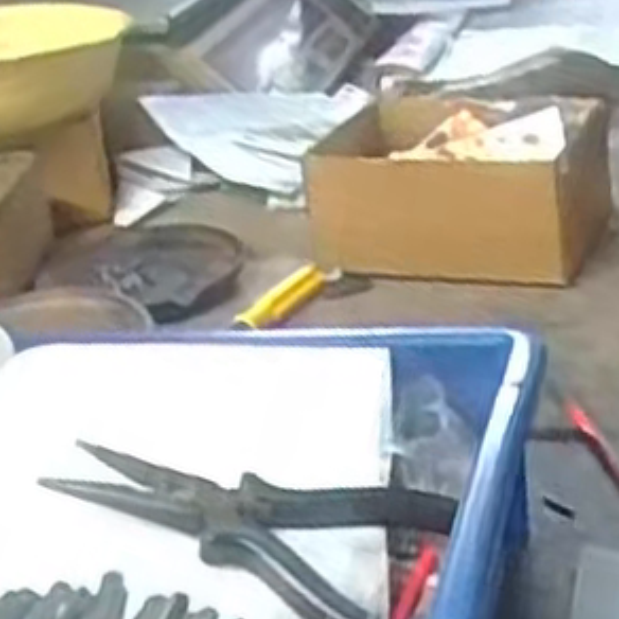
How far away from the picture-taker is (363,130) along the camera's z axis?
0.804 metres

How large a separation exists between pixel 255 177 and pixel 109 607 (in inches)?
19.09

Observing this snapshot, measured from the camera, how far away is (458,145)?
78.6 centimetres

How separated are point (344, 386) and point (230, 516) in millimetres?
72

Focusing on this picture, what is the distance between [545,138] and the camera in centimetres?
76.3

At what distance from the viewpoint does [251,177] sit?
2.867 feet

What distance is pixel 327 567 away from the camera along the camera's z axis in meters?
0.492

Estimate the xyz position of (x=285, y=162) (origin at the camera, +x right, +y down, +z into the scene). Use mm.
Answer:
(-16, -96, 890)

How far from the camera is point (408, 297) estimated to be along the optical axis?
74.1 centimetres

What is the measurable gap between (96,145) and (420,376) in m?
0.424

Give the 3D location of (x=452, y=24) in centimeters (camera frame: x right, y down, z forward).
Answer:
(12.7, -25.4, 120.1)

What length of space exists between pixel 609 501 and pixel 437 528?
0.252ft

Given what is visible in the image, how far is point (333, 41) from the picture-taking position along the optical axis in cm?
119.5

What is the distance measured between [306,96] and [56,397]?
0.534m

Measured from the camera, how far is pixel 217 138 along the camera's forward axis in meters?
0.905

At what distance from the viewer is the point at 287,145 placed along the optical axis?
0.932 metres

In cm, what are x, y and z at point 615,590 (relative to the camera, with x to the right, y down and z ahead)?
(10.8, 9.9, 48.5)

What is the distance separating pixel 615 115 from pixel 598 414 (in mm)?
298
